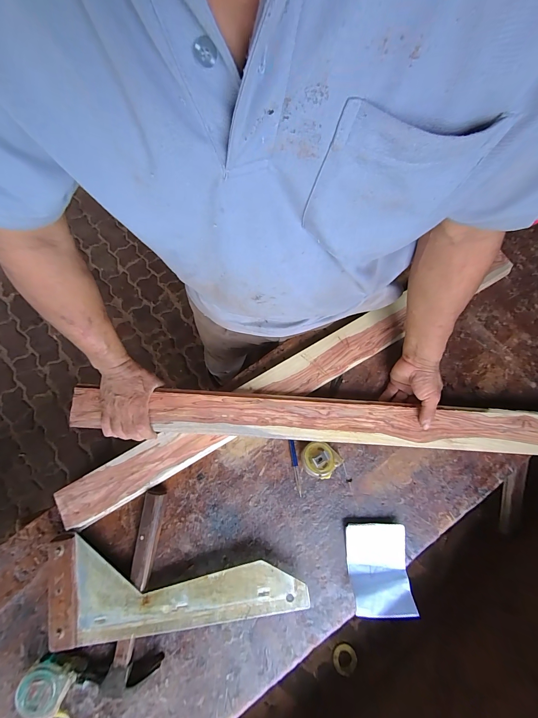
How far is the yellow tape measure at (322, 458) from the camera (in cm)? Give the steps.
Endpoints: (304, 447), (333, 472)
Real size ≈ 7.4 cm
Size in pixels = √((333 - 304)² + (472 - 447)²) = 38 px
Focal length ≈ 290 px
Depth = focal length · real size / size in pixels = 290 · 7.4 / 38 = 56.5 cm
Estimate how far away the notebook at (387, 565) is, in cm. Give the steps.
Endpoints: (370, 523), (386, 619)
Real size ≈ 17.4 cm
Size in pixels = √((386 - 370)² + (619 - 523)²) = 97 px
Depth = focal length · real size / size in pixels = 290 · 17.4 / 97 = 52.0 cm
